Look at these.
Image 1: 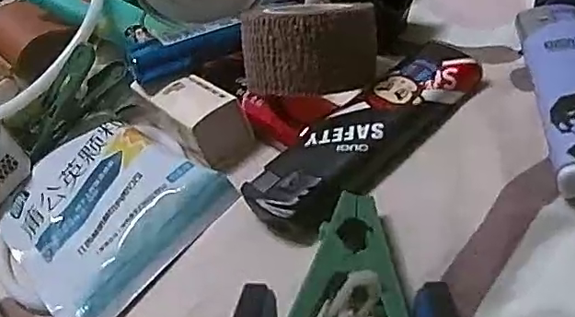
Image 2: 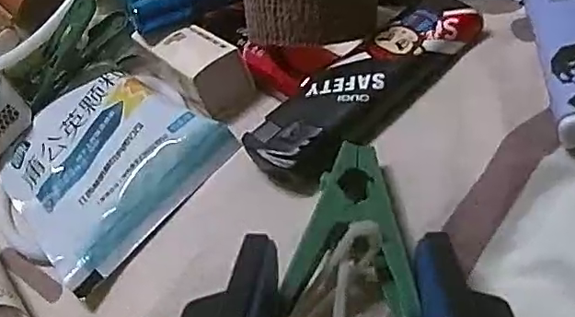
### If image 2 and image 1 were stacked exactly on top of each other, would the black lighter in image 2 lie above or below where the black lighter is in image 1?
above

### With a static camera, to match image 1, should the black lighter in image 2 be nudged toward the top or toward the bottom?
toward the bottom

